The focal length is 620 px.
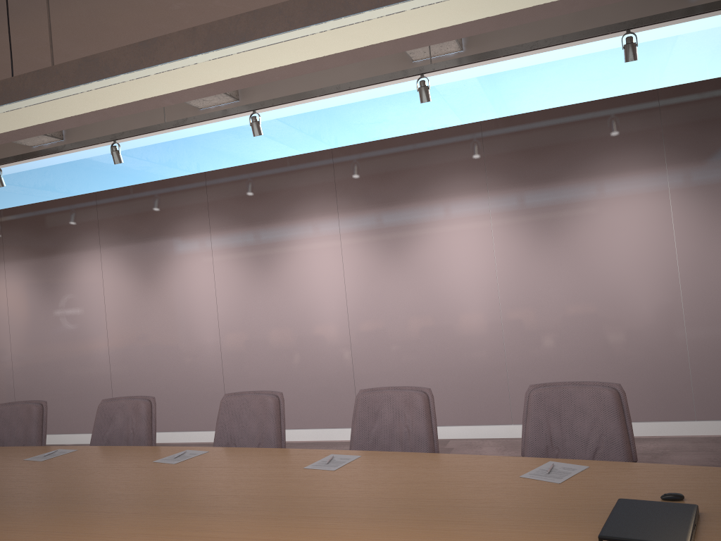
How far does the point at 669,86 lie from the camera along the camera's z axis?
18.9 feet

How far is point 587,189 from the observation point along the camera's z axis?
18.7ft

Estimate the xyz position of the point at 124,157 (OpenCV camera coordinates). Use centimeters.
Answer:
(-295, -142, 783)

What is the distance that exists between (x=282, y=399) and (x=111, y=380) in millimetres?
4497

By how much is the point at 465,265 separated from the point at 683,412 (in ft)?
7.49

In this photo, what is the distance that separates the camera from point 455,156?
610cm

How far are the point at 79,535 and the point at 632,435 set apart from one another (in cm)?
239

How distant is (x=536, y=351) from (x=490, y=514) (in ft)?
13.1

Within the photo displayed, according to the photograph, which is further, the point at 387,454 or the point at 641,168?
the point at 641,168

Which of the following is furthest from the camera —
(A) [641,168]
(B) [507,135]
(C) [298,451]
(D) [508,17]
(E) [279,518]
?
(B) [507,135]

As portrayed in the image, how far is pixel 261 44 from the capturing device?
219 cm

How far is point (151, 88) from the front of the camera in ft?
8.16

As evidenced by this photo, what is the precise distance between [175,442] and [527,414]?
5.15 meters

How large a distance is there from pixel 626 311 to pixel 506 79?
2.54 metres

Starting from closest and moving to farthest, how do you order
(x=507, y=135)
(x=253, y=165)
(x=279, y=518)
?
(x=279, y=518)
(x=507, y=135)
(x=253, y=165)

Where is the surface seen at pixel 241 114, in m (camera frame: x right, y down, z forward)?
(-1.37, -1.79, 7.19)

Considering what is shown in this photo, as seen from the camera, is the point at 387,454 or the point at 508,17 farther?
the point at 508,17

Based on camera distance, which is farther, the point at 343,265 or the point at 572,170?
the point at 343,265

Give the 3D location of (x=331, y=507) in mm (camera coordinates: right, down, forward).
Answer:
(-102, 851, 2242)

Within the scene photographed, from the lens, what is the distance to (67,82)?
2487 mm

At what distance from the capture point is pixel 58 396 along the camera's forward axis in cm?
777

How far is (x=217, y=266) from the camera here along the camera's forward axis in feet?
23.0

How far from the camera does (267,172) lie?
679cm
